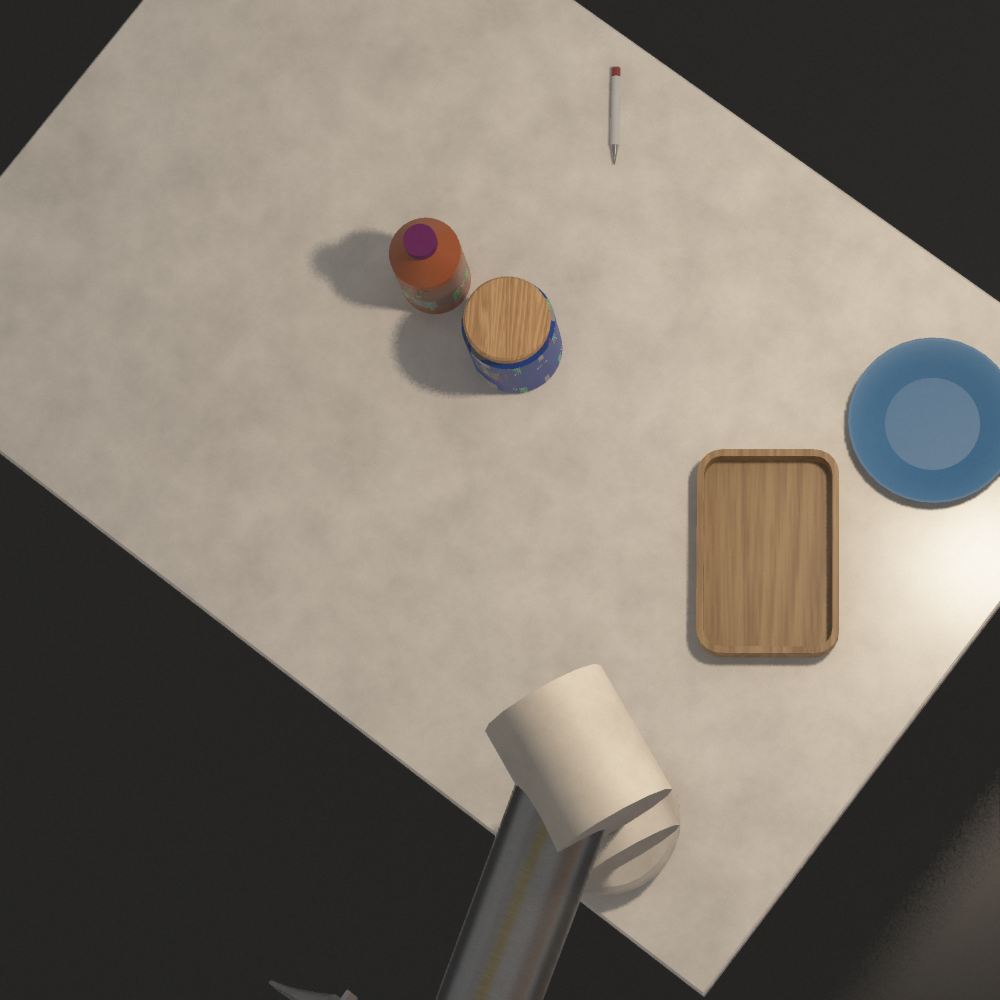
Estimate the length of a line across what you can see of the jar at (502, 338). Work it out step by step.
True span: about 8.4 cm
Edge pixels: (469, 352), (555, 317)
Span in the image = sqrt((555 - 469)^2 + (352 - 317)^2) = 93 px
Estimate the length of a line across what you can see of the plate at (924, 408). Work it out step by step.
True span: about 15.1 cm
Edge pixels: (924, 338), (924, 501)
Span in the image = 501 - 338 = 163 px
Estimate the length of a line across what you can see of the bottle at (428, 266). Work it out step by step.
True span: about 6.3 cm
Edge pixels: (398, 279), (462, 252)
Span in the image = sqrt((462 - 398)^2 + (279 - 252)^2) = 69 px
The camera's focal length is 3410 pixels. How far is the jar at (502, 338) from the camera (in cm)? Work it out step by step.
Distance = focal length * true span / span in the image = 3410 * 8.4 / 93 = 308.0 cm
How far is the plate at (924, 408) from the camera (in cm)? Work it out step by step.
Distance = focal length * true span / span in the image = 3410 * 15.1 / 163 = 315.9 cm
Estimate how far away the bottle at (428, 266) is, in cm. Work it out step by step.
Distance = focal length * true span / span in the image = 3410 * 6.3 / 69 = 311.3 cm
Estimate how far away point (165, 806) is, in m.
4.068
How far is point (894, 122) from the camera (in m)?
4.155
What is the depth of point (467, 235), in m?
3.186
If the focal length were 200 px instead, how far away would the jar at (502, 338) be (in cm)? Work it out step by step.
Distance = focal length * true span / span in the image = 200 * 8.4 / 93 = 18.1 cm
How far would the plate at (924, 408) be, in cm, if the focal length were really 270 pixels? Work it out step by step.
Distance = focal length * true span / span in the image = 270 * 15.1 / 163 = 25.0 cm
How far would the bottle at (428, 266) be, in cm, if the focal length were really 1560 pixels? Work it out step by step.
Distance = focal length * true span / span in the image = 1560 * 6.3 / 69 = 142.4 cm
